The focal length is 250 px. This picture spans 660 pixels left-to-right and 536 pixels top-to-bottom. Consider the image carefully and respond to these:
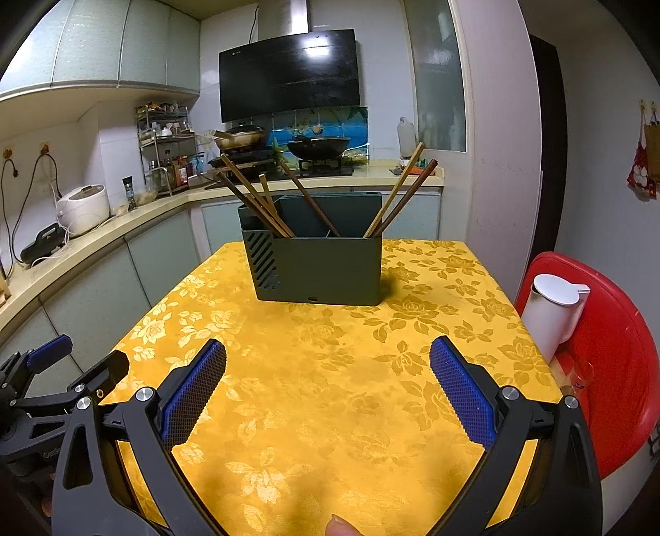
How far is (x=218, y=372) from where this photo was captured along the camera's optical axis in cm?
10.1

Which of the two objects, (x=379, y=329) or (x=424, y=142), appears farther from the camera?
(x=424, y=142)

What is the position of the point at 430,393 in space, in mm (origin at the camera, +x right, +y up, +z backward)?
(111, -132, -236)

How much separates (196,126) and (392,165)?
1.358m

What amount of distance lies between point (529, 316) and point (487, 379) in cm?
55.7

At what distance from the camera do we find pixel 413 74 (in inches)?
44.25

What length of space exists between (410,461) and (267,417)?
0.147 meters

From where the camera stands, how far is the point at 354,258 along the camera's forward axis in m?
0.355

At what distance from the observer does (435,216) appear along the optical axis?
1.016 meters

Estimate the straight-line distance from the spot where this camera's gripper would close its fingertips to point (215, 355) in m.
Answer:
0.059

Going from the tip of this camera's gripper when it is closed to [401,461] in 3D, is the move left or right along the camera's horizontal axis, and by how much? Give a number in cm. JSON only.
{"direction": "right", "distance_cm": 6.5}

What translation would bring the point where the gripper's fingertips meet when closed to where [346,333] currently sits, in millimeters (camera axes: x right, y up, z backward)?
(25, -49, -210)

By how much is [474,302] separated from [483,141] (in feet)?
1.897

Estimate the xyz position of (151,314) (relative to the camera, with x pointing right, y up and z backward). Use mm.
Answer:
(-335, -83, -394)

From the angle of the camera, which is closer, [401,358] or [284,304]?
[401,358]

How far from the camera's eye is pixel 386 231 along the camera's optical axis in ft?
3.523

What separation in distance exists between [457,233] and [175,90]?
1.704 meters

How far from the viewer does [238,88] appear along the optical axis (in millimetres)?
1162

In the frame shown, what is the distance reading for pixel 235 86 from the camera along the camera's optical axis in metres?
1.155

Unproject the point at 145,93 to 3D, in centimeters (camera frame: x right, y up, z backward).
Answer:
(-100.2, 97.6, -85.6)

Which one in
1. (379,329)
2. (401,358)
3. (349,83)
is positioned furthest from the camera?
(349,83)

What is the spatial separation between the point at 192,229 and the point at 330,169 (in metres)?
0.766

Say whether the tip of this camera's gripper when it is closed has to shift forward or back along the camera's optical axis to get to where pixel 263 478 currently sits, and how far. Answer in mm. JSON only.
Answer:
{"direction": "forward", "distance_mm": 34}

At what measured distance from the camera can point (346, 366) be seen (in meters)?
0.285

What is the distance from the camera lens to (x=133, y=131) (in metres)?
0.958

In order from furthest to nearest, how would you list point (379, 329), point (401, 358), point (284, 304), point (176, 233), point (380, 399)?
point (176, 233), point (284, 304), point (379, 329), point (401, 358), point (380, 399)

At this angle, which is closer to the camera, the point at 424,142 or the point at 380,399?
the point at 380,399
